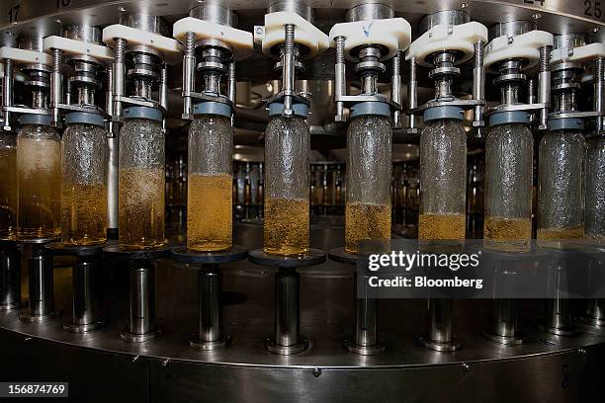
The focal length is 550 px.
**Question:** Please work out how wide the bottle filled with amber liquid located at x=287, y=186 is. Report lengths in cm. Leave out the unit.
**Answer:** 6.6

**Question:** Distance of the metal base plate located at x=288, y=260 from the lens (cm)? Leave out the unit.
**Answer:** 73.4

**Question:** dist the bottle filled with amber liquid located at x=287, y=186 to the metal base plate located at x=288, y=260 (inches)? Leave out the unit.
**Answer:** 4.6

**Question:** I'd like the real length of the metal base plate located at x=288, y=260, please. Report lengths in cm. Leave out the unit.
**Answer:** 9.9

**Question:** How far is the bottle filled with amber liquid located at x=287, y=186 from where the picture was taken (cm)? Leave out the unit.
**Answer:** 79.3

